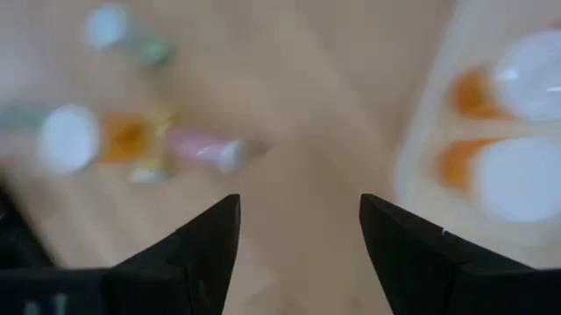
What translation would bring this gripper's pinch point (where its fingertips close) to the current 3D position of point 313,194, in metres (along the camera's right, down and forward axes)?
(0.017, 0.012, 0.128)

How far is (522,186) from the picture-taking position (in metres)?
0.147

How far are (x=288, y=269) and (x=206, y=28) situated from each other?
0.722 feet

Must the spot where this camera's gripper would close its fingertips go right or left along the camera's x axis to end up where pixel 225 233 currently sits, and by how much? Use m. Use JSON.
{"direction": "left", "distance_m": 0.025}

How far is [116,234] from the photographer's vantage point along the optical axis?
0.274 metres

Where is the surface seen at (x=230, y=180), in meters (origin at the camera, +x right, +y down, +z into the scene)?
(-0.044, 0.020, 0.249)

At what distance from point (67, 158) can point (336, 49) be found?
0.214 metres

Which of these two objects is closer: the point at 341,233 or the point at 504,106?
the point at 504,106

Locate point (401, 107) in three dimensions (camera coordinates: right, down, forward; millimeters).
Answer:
(94, -40, 220)

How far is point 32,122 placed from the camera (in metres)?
0.280

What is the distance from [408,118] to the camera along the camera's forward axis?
220 mm

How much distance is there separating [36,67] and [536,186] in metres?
0.406

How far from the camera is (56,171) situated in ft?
0.922

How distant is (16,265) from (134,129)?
0.204 meters

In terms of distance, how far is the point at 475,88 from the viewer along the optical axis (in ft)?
0.574

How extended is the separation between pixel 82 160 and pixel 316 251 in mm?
190

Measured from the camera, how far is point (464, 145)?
211 millimetres

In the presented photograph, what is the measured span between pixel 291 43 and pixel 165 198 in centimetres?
17.7

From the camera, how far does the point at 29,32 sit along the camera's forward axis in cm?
27.3

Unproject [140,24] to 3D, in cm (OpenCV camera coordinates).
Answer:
(-12.5, -11.9, 25.3)

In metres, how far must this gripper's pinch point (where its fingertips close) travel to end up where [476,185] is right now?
0.105

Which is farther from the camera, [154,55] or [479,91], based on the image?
[154,55]

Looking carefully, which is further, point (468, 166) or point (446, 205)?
point (446, 205)

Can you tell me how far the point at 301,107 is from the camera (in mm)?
234

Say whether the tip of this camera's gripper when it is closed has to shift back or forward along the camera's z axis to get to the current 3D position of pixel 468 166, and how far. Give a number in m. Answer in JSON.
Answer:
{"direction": "forward", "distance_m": 0.051}
